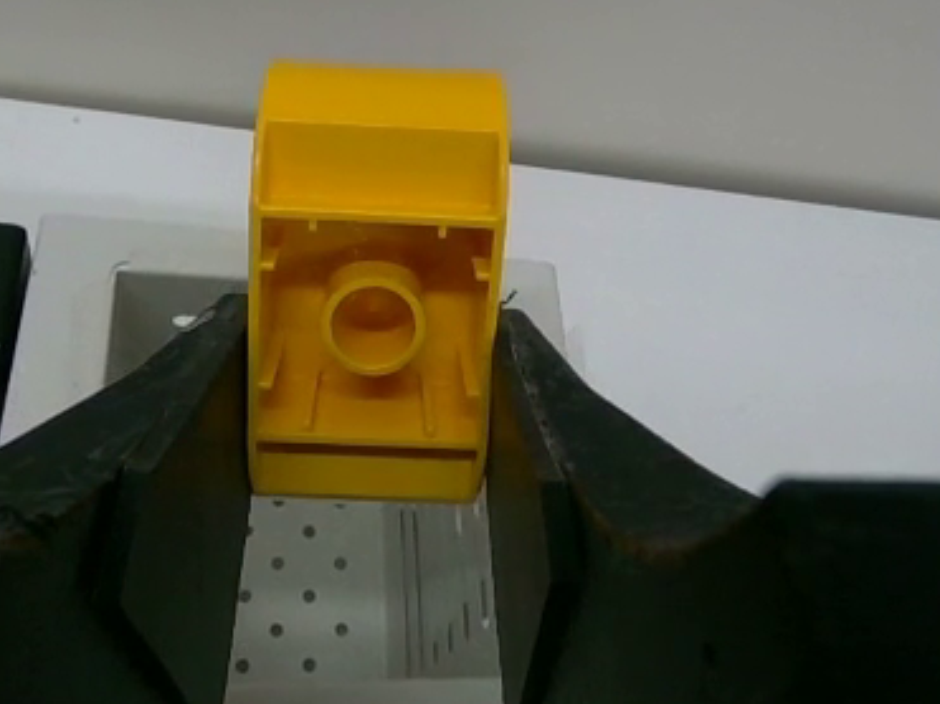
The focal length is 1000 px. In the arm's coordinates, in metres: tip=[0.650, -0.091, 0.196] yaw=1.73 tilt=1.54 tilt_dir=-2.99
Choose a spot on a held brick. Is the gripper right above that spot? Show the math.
Held brick: at (376, 312)
Going straight down, the gripper lands at: (370, 330)
Gap right in the picture ≈ -0.002 m
Gap up in the picture ≈ -0.007 m
Picture right, in the arm's axes = (cos(yaw), sin(yaw)) = (cos(1.73), sin(1.73)) = (-0.159, 0.987)
Picture up, in the arm's axes = (-sin(yaw), cos(yaw)) = (-0.987, -0.159)
Move = gap right × picture right + gap up × picture up = -0.002 × (-0.159, 0.987) + (-0.007) × (-0.987, -0.159) = (0.007, -0.001) m
Goal = tip + move = (0.650, -0.091) + (0.007, -0.001) = (0.657, -0.092) m
Length of the move = √(0.007² + (-0.001)²) = 0.007 m
Lined up (within 0.02 m)? 0.007 < 0.02, so yes
